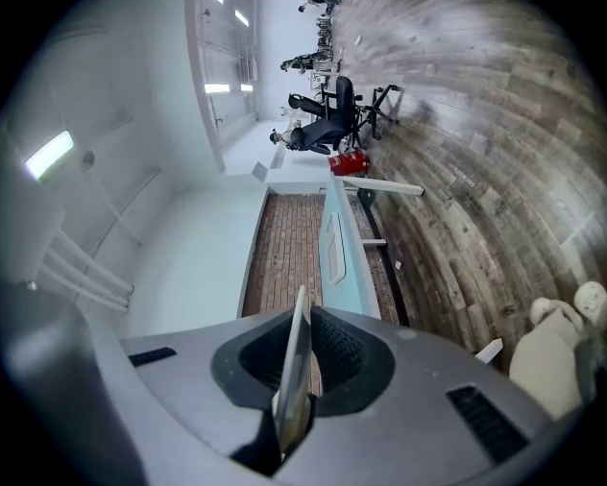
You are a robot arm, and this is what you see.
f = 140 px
camera to the surface at (288, 122) distance pls
(Unit: cm)
469.8 centimetres.
Estimate the distance between the camera and the surface at (375, 220). (Unit: cm)
Its depth is about 177.9 centimetres.
How far does the surface at (385, 314) lie from the point of view of this shot (cm)?
112.9 centimetres or so.
From this vantage point, how far off is the surface at (336, 203) (cm)?
73.9 centimetres.
Does the surface at (289, 269) sit beyond the 180 centimetres mark from the camera? Yes or no?
No.
Figure out whether the surface at (435, 203) or the surface at (409, 137) is nearer the camera.
Should be the surface at (435, 203).
Say how far the surface at (288, 122) is from the surface at (435, 203). (Unit: cm)
Around 610.4 centimetres.
